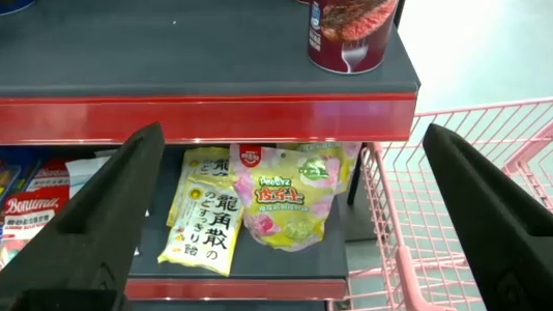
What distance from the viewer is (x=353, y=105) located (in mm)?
271

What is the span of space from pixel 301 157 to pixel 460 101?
1.504 meters

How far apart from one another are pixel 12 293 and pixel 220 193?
1.997 feet

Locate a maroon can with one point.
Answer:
(350, 11)

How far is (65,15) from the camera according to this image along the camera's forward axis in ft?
1.190

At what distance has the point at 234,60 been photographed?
294 millimetres

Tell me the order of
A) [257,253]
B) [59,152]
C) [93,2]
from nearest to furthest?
1. [93,2]
2. [257,253]
3. [59,152]

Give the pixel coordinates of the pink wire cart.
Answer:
[411, 287]

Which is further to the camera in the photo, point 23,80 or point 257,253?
point 257,253

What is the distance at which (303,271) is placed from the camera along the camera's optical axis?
599 mm

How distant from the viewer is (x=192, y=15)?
0.355 m

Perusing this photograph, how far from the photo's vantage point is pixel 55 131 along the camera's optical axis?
0.279m

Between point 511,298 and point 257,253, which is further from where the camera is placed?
point 257,253

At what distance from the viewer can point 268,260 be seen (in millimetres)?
609

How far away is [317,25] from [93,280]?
0.237 m

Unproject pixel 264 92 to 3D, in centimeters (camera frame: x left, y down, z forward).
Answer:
(1.0, -5.0, 26.8)

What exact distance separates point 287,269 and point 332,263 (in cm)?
8.1

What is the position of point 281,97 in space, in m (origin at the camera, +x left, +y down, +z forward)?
(-0.003, -0.045, 0.267)

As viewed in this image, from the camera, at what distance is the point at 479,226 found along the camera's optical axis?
0.095m
